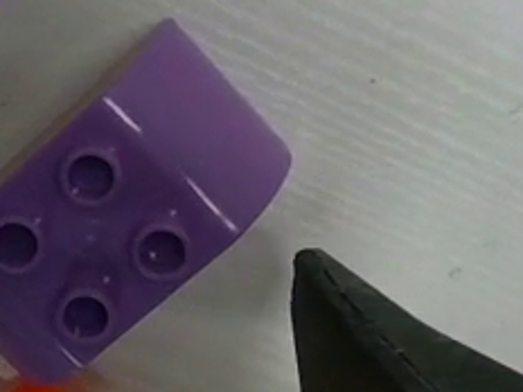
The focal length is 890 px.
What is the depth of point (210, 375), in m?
0.17
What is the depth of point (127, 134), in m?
0.14
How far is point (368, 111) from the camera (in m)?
0.15
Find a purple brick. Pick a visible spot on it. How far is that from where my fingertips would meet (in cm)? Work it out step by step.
Where the fingertips would meet: pixel (106, 272), depth ≈ 14.9 cm
Purple brick: pixel (113, 206), depth ≈ 13.7 cm
Ahead = object depth - fingertip depth = 13.7 - 14.9 = -1.2 cm
Right of the fingertips ≈ 0.2 cm
Down from the fingertips ≈ -1.2 cm
Straight-line distance = sqrt(ahead^2 + right^2 + down^2) = sqrt((-1.2)^2 + 0.2^2 + (-1.2)^2) = 1.7 cm
